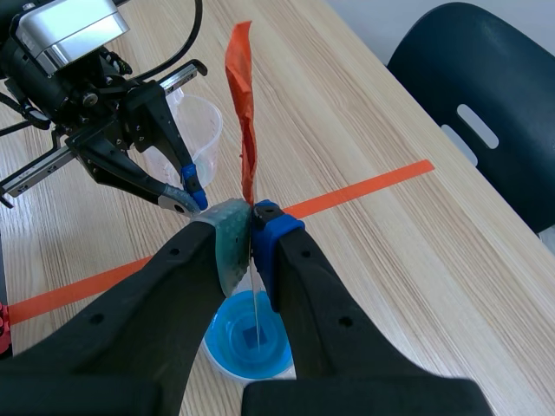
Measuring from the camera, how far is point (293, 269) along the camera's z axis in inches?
3.27

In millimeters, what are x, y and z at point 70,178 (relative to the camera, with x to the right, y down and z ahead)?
(-264, -34, 417)

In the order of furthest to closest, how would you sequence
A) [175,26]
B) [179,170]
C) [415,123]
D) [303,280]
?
[175,26], [415,123], [179,170], [303,280]

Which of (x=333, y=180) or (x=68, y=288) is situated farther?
(x=333, y=180)

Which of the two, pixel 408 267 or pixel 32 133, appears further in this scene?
pixel 32 133

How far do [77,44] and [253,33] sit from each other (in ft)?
1.59

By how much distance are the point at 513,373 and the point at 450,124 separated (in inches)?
18.29

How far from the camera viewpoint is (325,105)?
539 millimetres

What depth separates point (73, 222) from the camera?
1.278 ft

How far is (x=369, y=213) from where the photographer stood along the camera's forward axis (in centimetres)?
44.4

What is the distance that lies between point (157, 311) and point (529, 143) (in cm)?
65.2

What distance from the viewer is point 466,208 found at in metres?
0.47

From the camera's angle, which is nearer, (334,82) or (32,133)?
(32,133)

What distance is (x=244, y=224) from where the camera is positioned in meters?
0.12

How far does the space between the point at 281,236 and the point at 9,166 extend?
18.48 inches

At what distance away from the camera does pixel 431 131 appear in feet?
1.76

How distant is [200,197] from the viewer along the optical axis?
24.0cm

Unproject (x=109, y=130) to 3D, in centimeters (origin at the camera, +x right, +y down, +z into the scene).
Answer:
(-11.9, -5.2, 23.1)

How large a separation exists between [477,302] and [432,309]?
6.0 cm

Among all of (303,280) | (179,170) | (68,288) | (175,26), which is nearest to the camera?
(303,280)

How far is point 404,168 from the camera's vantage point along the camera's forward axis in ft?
1.61

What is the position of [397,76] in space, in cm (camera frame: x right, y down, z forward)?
(24.6, -27.8, 72.3)

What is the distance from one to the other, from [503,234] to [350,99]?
0.986 ft
